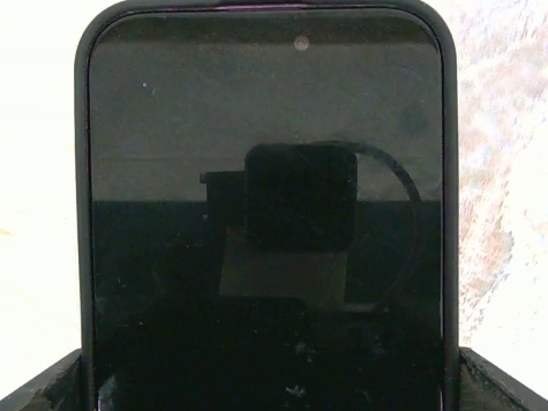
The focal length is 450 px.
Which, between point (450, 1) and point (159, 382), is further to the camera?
point (450, 1)

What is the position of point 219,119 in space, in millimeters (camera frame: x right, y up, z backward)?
(-11, 17, -91)

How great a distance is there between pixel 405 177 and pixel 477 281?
0.231 feet

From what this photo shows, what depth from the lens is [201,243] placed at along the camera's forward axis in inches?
3.64

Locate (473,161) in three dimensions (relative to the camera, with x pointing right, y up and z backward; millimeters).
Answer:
(65, 14, -147)

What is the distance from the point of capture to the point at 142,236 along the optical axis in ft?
0.296

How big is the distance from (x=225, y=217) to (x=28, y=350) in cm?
9.1

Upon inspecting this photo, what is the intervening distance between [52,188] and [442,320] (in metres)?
0.121

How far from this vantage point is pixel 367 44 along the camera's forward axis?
0.093 m

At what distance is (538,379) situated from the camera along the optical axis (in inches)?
5.56

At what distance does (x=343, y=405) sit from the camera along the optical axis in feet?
0.290

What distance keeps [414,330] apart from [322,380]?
0.021 metres

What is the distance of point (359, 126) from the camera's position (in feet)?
0.301

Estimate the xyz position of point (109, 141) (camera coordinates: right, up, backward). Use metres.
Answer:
(-0.032, 0.013, -0.087)

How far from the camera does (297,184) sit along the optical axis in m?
0.093

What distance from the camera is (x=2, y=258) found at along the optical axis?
5.53 inches

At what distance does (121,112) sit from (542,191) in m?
0.132

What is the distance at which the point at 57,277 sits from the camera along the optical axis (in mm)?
140

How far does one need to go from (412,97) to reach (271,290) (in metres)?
0.048

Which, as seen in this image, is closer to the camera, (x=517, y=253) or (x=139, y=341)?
(x=139, y=341)

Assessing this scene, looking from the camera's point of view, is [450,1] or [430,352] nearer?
[430,352]
